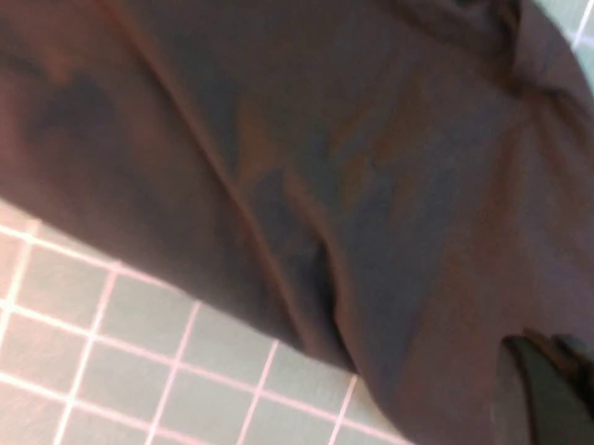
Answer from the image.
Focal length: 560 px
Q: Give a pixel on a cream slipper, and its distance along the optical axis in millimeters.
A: I can't tell, because I don't see any cream slipper.
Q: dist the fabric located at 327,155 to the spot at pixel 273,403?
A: 139 mm.
